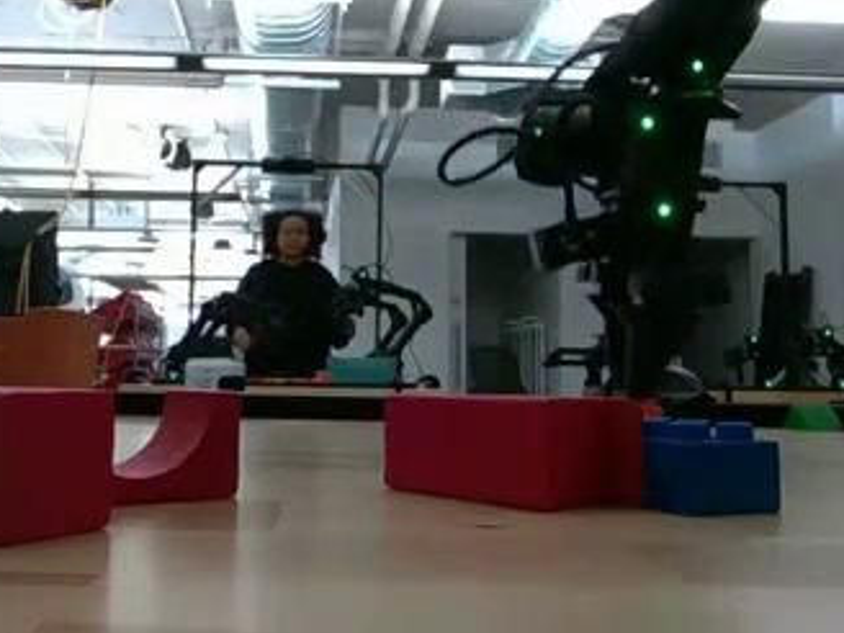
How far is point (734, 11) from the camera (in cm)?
55.3
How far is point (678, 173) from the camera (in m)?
0.573
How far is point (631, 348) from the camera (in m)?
0.574
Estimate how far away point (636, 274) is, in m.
0.521
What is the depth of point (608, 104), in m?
0.625
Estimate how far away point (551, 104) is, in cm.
65.3
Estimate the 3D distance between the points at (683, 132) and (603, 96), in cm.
6.7
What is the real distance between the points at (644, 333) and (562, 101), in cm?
19.3
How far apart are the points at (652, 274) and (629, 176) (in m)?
0.100
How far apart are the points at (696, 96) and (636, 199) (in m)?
0.077
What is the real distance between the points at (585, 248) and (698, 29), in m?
0.161
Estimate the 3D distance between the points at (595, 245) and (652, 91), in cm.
14.8
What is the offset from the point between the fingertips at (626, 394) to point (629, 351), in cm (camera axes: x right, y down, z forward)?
-1.3, -3.5, -3.9
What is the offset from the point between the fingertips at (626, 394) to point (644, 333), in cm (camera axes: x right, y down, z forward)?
-0.3, -4.7, -4.1
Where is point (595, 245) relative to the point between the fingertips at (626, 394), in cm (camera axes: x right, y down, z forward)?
-3.3, -10.7, -3.1
